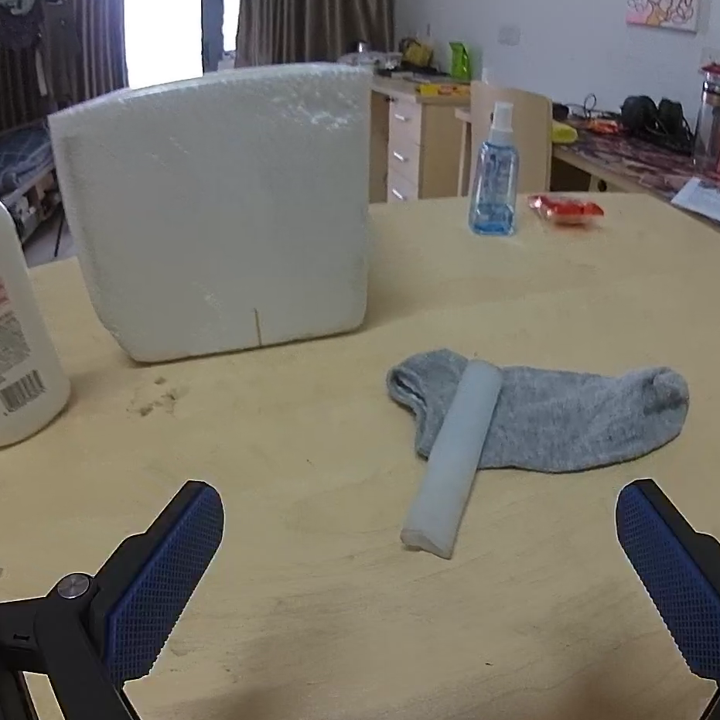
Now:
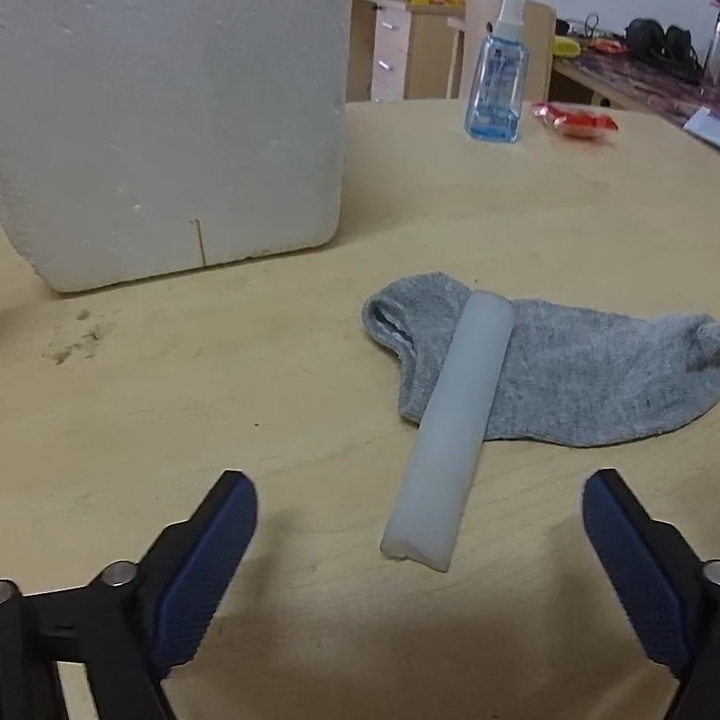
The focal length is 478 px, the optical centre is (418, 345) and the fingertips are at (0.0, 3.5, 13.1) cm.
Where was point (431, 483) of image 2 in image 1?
[437, 497]
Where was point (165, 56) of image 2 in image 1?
[231, 182]
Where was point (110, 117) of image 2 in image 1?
[188, 227]
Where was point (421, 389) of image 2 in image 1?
[430, 431]
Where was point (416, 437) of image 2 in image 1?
[426, 466]
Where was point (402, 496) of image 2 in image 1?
[415, 505]
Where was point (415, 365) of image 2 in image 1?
[426, 415]
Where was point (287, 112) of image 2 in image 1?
[324, 228]
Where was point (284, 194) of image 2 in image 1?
[323, 290]
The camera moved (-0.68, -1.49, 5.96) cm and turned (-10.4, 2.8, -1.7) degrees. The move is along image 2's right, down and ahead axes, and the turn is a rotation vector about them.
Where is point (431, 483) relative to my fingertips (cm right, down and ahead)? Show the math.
Match in image 1: (437, 497)
Lens distortion: small
Corrected for the turn = (437, 497) rotated by (10.4, -2.8, 1.7) degrees = (410, 406)
Disparity in y = 406 - 483 = -77 px
Pixels from centre = 406 - 345 = 61 px
Depth = (focal length * move down - pixels from centre * move ahead) / disparity = (478 * (-1.49) - 61 * 5.96) / (-77) = (-712.22 - 363.56) / (-77) = -1075.78 / (-77) = 14.0 cm
Right of the camera: about 0.4 cm
Down from the camera: about 4.2 cm
Offset = (right, down, depth) - fingertips = (0.4, 4.2, 14.0) - (0.0, 3.5, 13.1) = (0.4, 0.7, 0.9) cm
Would the fingertips close on that exact spot? maybe
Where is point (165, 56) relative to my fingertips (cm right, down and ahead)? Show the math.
Match in image 1: (231, 182)
Lens distortion: too large to triangulate
Depth by eye: about 13.8 cm
Right of the camera: about -9.6 cm
Down from the camera: about -11.0 cm
Offset = (right, down, depth) - fingertips = (-9.6, -11.0, 13.8) - (0.0, 3.5, 13.1) = (-9.6, -14.5, 0.7) cm
Would the fingertips close on that exact spot? no
